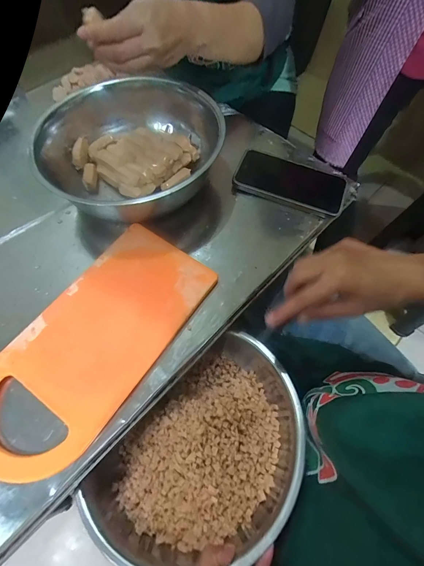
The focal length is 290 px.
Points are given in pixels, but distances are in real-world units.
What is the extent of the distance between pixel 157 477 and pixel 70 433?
0.361 feet

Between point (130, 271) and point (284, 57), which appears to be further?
point (284, 57)

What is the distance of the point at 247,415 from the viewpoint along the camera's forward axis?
0.37 meters

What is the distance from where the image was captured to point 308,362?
0.42 meters

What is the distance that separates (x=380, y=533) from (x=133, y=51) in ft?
1.66

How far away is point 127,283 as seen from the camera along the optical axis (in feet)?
1.18

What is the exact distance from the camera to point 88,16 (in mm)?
328

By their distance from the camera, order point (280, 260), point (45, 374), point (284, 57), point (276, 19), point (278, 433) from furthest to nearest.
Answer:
1. point (284, 57)
2. point (276, 19)
3. point (280, 260)
4. point (278, 433)
5. point (45, 374)

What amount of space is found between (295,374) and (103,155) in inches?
16.76

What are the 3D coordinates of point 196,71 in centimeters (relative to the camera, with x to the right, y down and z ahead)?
(-3.5, -49.4, 67.6)

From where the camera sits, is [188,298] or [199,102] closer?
[188,298]

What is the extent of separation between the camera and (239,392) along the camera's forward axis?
385 millimetres

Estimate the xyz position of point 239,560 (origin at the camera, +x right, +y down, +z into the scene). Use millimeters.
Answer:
(25, 250, 261)

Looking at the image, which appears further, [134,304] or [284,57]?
[284,57]

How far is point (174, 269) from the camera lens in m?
0.37

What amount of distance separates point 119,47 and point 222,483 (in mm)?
511

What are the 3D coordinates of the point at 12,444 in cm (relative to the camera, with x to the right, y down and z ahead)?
(-19.7, 16.0, 28.7)

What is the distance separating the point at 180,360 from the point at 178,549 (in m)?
0.19

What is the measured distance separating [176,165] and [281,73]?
1.897 ft

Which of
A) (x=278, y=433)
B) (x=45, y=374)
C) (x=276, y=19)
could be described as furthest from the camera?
(x=276, y=19)

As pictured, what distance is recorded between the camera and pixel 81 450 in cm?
29.2

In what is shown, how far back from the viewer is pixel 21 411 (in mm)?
304

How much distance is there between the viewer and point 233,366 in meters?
0.42
